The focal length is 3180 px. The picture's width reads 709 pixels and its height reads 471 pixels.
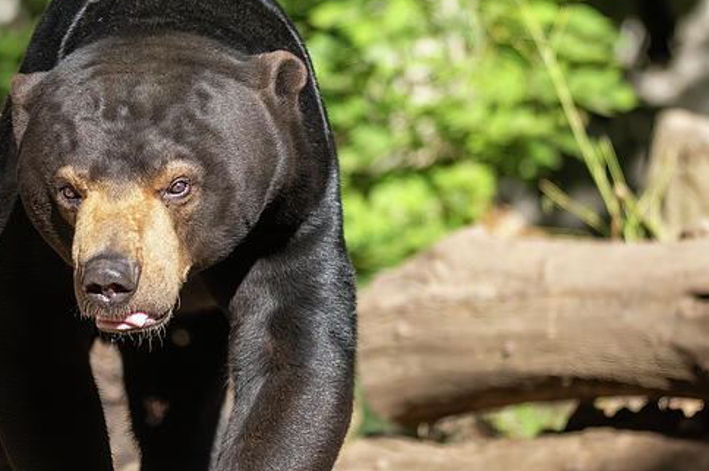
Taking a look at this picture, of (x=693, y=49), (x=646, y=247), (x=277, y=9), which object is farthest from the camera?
(x=693, y=49)

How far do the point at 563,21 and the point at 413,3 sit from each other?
92 centimetres

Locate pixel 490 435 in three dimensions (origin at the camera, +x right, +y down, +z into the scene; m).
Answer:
(0.48, 0.71, 11.29)

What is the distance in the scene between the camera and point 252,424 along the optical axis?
5.86 metres

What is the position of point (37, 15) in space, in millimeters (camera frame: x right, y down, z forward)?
(-1878, -1306, 18812)

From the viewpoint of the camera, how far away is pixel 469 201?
1410 cm

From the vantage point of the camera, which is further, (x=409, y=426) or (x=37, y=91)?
(x=409, y=426)

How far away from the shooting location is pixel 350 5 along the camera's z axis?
14066 millimetres

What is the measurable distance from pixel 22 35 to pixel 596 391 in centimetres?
960

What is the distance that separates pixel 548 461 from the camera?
9.70 m

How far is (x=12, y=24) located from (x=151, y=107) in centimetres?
1364

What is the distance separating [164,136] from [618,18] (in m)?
13.8

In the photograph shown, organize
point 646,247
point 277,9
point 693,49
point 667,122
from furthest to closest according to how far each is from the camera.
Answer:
1. point 693,49
2. point 667,122
3. point 646,247
4. point 277,9

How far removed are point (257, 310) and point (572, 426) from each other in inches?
169

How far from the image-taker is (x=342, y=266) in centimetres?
620

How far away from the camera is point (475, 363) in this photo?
964cm

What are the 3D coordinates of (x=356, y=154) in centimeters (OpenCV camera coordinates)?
(1, -36, 1393)

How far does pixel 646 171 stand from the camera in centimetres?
1739

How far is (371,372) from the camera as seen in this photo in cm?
1011

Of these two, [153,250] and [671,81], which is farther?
[671,81]

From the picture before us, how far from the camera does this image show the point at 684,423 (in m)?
9.63

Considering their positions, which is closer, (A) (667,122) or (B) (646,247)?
(B) (646,247)

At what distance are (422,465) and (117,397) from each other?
112 cm
